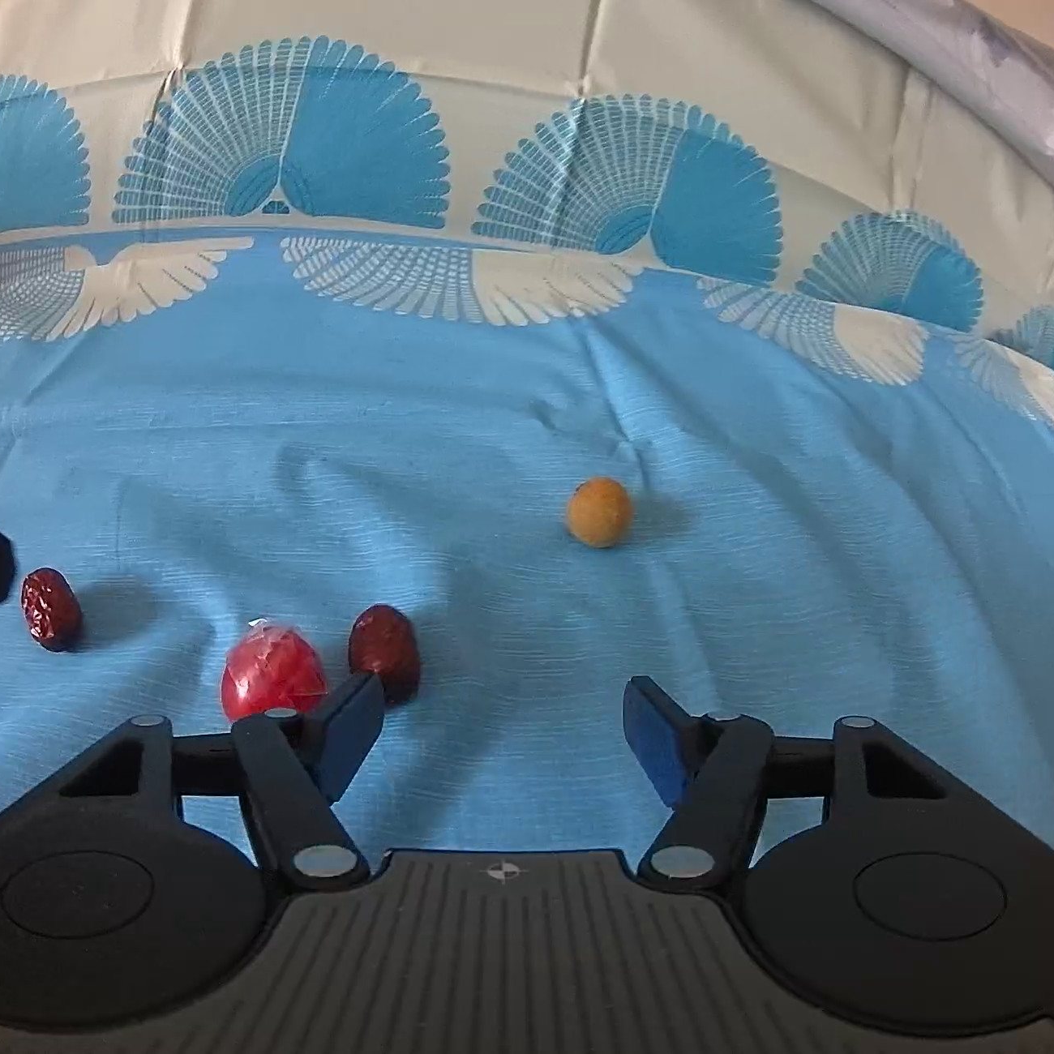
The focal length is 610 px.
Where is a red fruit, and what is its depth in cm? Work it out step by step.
Location: (382, 642)
Opposite edges: (349, 655), (419, 655)
Size in the image = 419 - 349 = 70 px
Real size ≈ 2.0 cm
Depth = focal length * real size / size in the image = 610 * 2.0 / 70 = 17.4 cm
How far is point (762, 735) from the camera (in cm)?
8.6
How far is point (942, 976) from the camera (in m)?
0.032
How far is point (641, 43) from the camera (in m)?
0.337
